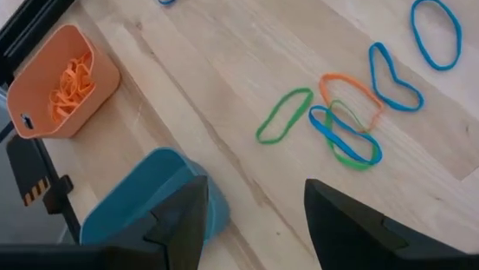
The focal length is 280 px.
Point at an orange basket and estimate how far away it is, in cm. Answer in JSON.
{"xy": [67, 46], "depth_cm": 40.1}
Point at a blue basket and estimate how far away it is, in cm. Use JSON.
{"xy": [165, 171], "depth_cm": 31.8}
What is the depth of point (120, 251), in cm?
3.9
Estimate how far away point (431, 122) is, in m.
0.251
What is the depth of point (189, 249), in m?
0.077
